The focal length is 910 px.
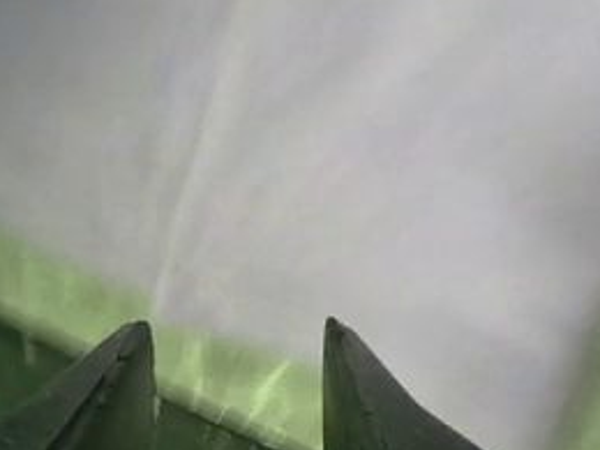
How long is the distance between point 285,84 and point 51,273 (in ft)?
0.364

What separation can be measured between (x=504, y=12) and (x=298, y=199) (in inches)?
3.00

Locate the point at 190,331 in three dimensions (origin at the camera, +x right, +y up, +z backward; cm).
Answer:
(-3.5, -3.4, -28.7)

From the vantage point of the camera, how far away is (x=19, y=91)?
29.5 cm

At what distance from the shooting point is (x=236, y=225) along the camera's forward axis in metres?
0.271

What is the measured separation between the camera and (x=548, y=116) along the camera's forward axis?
22.6cm

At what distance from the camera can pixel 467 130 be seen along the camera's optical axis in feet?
0.773

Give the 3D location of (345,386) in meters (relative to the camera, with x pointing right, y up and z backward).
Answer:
(0.006, -0.021, -0.116)

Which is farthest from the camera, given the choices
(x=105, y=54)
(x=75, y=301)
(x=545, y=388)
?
(x=75, y=301)

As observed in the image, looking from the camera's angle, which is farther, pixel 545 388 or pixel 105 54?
pixel 105 54

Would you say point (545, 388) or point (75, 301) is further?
point (75, 301)

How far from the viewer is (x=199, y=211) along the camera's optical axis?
27.5 cm

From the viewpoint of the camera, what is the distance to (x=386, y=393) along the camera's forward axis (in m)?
0.112

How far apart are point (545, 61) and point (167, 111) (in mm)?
111

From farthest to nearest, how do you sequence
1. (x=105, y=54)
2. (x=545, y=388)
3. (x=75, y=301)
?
(x=75, y=301) → (x=105, y=54) → (x=545, y=388)

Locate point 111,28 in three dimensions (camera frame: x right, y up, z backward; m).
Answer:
(-0.057, 0.060, -0.274)

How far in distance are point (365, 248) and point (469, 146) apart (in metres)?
0.041

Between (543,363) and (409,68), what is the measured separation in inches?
3.35

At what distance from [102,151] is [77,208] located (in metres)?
0.023

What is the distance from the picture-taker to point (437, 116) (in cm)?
23.8

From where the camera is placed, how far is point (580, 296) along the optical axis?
0.764 feet

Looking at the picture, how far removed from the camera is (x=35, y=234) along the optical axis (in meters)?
0.305
